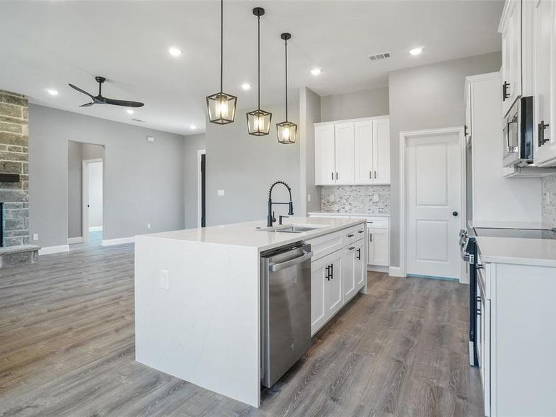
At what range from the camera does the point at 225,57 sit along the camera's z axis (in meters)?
4.31

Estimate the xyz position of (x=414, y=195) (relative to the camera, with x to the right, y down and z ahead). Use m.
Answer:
(1.95, -0.18, 4.83)

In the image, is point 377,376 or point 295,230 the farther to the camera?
point 295,230

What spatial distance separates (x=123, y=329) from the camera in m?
2.87

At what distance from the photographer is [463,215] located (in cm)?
446

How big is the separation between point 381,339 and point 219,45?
3606 millimetres

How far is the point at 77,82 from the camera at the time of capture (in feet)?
16.7

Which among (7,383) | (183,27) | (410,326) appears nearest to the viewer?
(7,383)

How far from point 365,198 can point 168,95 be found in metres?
3.86

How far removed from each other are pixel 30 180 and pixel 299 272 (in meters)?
6.30

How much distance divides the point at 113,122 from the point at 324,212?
5.40 metres

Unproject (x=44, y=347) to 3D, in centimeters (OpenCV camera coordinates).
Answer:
(-179, 107, 250)

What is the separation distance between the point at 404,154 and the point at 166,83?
378 cm

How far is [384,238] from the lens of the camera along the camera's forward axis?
4.95m

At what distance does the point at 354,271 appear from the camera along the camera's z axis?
3.57 meters

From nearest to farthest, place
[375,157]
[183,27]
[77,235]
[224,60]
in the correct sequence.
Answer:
[183,27], [224,60], [375,157], [77,235]

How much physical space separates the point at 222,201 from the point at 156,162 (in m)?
2.89

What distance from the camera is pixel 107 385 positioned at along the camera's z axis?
2.01 m

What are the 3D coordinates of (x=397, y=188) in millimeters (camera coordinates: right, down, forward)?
(1701, -284, 4836)

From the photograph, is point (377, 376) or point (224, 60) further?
point (224, 60)

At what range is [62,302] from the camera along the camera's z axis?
11.6ft

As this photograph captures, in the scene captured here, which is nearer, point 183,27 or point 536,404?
point 536,404

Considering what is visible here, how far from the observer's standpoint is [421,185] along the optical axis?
478cm
